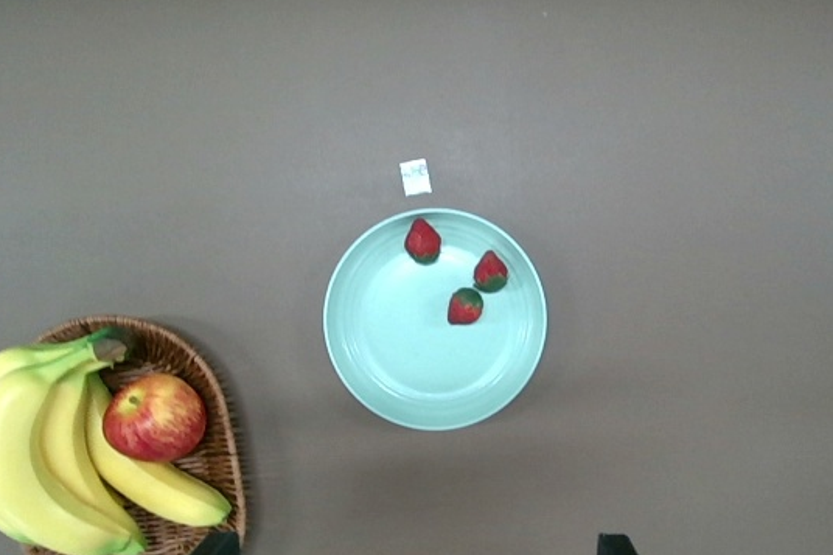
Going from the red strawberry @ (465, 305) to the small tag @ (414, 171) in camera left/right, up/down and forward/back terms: 46 mm to the left, 121 mm up and 18 mm forward.
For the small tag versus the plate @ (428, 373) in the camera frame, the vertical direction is up.
